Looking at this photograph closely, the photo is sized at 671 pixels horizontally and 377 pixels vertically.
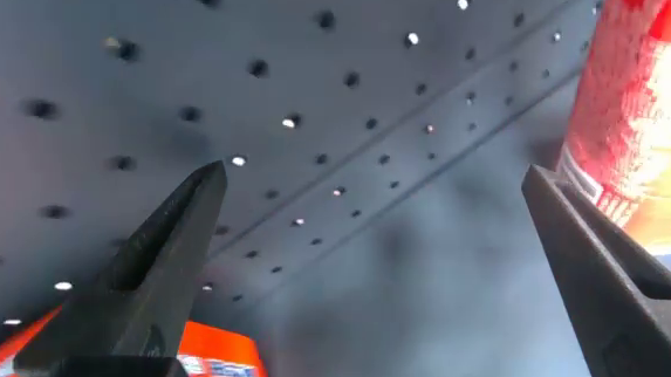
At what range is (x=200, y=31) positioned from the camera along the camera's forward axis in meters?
0.10

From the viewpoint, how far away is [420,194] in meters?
0.21

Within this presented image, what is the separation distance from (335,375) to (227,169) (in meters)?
0.11

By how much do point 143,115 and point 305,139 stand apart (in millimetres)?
56

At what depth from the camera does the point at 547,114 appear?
0.21 meters

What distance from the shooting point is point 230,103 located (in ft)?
0.39

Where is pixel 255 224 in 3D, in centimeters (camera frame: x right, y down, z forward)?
(-3.4, 1.6, 16.6)

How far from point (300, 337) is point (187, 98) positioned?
13.4 cm

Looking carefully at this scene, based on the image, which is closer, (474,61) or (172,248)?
(172,248)

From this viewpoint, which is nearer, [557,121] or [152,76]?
[152,76]

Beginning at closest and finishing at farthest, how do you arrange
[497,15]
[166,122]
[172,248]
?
[172,248]
[166,122]
[497,15]

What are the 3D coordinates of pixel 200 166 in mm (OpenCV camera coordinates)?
(-45, -7, 130)

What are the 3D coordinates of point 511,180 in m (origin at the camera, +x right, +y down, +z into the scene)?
(0.093, -0.004, 0.201)

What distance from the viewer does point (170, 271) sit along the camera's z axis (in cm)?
8.7

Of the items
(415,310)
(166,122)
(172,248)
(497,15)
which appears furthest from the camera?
(415,310)

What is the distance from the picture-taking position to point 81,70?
0.310 ft

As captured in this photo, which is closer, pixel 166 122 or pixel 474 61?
pixel 166 122

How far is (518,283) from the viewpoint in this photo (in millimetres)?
180

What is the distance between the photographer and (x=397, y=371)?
17.7 centimetres

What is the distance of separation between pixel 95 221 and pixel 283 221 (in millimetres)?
74

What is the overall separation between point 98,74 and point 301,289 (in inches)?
5.63

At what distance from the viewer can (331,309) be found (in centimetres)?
19.7

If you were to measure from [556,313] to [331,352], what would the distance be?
10.7 cm
